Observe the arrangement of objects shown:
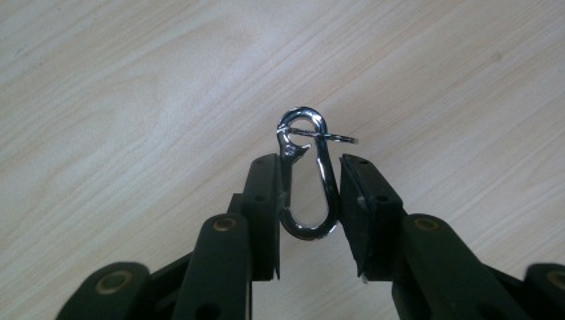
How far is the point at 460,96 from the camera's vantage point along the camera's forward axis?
0.171m

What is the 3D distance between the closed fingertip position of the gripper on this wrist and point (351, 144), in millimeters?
65

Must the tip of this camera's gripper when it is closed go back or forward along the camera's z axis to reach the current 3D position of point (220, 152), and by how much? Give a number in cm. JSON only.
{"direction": "forward", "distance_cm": 4.8}

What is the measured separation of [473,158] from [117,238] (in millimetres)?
216

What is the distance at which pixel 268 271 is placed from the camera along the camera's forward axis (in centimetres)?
7.7

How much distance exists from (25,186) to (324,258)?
171 millimetres

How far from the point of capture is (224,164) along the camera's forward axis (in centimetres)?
16.3

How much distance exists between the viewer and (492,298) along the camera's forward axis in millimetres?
50

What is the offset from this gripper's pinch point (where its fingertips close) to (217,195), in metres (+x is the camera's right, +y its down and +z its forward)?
(-0.046, 0.013, 0.051)

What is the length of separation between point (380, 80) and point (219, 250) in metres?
0.140

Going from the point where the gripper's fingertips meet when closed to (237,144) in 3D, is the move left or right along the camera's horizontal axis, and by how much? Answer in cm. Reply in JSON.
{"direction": "left", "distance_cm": 3.5}

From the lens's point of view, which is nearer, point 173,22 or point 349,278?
point 173,22

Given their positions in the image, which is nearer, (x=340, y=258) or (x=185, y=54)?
(x=185, y=54)

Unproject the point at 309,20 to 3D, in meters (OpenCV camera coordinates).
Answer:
(0.015, -0.076, 0.158)

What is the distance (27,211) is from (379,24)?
0.219m

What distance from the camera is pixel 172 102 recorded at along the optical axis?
6.14 inches

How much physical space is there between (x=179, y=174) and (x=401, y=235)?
0.125 m

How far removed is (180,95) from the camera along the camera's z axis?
15.6cm

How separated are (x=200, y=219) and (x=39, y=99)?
0.342 ft

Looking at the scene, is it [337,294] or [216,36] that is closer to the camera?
[216,36]

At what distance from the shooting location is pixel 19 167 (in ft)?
0.501

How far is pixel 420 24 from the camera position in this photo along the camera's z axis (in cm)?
16.4

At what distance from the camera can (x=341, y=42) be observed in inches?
6.34

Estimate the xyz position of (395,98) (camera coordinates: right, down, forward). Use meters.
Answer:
(0.065, -0.036, 0.168)

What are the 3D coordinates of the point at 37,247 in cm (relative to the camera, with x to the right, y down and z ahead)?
(-13.5, 4.8, 15.9)
